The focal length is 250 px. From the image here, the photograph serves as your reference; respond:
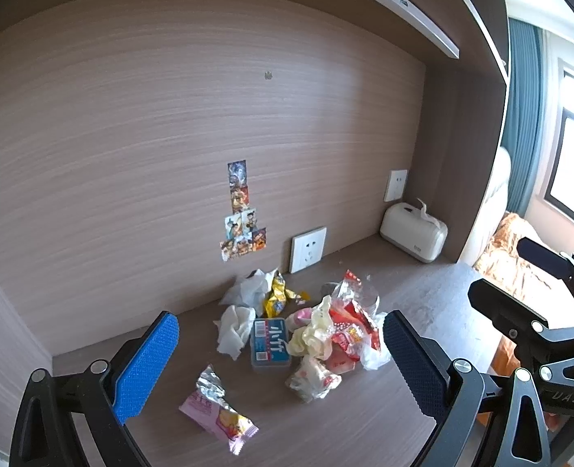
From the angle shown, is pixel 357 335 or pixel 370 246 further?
pixel 370 246

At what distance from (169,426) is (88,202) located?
0.301 m

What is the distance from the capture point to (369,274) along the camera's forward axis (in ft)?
1.729

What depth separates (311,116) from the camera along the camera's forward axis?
0.370m

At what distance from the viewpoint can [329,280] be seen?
1.653 feet

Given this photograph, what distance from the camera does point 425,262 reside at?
22.32 inches

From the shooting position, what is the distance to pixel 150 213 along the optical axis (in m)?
0.290

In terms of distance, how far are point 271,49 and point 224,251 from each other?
0.317 metres

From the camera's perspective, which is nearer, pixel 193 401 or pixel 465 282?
pixel 193 401

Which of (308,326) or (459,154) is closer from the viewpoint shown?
(308,326)

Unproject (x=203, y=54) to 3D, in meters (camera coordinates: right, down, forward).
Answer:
(-0.097, -0.216, 0.232)

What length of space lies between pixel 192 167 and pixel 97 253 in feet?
0.570

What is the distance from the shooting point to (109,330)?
0.314 meters

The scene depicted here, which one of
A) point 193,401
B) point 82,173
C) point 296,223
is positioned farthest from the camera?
point 296,223

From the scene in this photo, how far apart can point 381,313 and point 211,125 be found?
418 millimetres

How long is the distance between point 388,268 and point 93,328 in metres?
0.611

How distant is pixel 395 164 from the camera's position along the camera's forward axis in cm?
58.1

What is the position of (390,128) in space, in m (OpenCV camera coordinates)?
(0.237, -0.242, 0.503)

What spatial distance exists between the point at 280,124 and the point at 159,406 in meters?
0.436

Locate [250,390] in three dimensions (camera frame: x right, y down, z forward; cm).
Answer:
(-4.9, 21.4, 29.2)

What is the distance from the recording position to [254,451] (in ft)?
0.708

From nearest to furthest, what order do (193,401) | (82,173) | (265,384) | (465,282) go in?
(82,173) → (193,401) → (265,384) → (465,282)

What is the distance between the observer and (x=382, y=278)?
0.516 m
